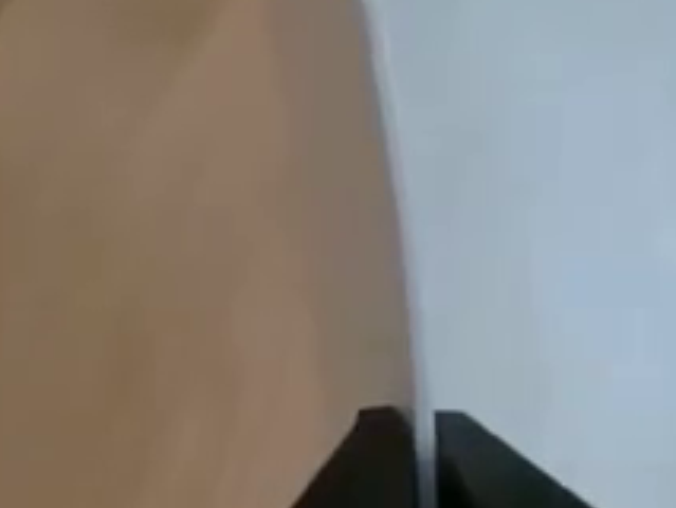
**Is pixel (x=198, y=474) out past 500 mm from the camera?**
No.

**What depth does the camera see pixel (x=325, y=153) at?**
Approximately 325 mm.

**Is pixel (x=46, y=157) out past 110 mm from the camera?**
Yes.

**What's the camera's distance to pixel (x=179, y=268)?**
Approximately 282 mm.

